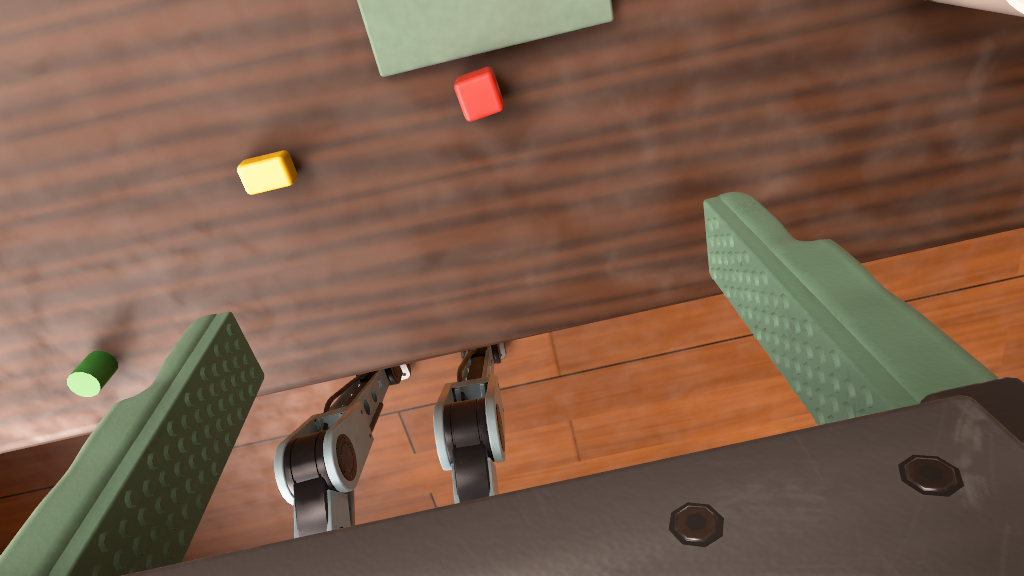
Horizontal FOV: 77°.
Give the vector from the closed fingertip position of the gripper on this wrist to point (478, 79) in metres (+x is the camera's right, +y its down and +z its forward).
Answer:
(-0.008, -0.111, 0.186)

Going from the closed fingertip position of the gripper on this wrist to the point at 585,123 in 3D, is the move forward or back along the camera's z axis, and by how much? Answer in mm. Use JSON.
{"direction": "forward", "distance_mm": 223}

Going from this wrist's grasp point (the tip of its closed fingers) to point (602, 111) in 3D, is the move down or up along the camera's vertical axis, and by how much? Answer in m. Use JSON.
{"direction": "up", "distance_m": 0.103}

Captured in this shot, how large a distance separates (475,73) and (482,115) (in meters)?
0.023

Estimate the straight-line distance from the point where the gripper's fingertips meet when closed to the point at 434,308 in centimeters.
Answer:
27.9

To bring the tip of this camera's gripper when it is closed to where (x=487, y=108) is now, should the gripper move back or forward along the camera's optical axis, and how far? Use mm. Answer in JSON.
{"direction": "forward", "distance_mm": 193}

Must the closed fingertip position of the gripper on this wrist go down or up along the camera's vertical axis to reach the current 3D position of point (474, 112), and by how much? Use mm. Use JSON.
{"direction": "up", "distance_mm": 95}

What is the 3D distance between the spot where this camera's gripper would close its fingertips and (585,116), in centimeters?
24.8

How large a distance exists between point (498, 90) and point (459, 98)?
2.1 centimetres

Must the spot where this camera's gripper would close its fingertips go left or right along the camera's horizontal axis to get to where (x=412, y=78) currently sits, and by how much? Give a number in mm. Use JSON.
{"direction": "left", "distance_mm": 46}

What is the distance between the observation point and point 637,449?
1543 millimetres

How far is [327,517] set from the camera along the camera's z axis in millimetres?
858

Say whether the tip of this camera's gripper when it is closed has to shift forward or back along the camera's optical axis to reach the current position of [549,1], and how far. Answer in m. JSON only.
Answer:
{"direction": "forward", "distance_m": 0.185}

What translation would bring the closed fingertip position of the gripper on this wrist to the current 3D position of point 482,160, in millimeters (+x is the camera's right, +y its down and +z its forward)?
(-8, -76, 229)

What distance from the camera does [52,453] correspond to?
4.724 ft

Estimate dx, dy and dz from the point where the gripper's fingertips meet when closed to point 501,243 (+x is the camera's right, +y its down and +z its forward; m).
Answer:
(0.003, -0.029, 0.256)

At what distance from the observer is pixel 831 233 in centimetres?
42.0

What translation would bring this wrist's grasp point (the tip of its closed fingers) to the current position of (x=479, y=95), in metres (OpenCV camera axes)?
(-0.008, -0.103, 0.190)

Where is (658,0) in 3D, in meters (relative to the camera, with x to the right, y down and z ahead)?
(0.079, -0.155, 0.346)

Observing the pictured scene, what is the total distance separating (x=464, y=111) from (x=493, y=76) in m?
0.024
